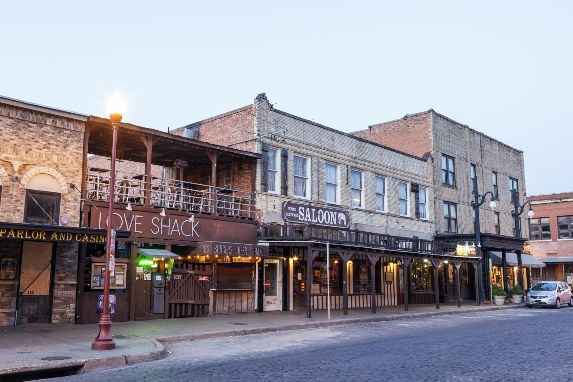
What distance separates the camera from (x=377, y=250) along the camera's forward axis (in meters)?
21.8

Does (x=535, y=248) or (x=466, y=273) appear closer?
(x=466, y=273)

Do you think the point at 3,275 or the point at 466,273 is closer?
the point at 3,275

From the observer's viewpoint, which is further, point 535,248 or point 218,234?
point 535,248

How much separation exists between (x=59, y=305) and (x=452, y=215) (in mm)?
24055

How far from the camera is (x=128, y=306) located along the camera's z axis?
16.9m

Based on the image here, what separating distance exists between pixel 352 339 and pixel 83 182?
31.1 feet

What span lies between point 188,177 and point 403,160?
12162 millimetres

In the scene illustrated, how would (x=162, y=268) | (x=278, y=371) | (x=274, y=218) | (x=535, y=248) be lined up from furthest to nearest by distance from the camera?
(x=535, y=248), (x=274, y=218), (x=162, y=268), (x=278, y=371)

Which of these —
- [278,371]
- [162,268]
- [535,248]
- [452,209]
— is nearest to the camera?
[278,371]

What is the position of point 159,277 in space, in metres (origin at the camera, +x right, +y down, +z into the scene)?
(-4.30, 2.93, 17.72)

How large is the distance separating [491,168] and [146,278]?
26994 mm

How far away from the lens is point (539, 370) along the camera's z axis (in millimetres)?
9221

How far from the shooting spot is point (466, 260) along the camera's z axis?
26442mm

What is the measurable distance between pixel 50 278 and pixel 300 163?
11.7 metres

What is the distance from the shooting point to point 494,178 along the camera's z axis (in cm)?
3679

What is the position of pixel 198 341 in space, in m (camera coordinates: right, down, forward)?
(-2.28, 3.87, 13.52)

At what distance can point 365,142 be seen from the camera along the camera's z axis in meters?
27.0

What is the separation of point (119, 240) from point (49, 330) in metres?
3.73

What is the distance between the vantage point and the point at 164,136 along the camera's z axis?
1816cm

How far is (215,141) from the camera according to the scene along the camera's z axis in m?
23.6

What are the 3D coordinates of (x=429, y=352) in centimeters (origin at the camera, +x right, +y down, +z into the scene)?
(304, 344, 1118)

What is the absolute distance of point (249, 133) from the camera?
2193 centimetres
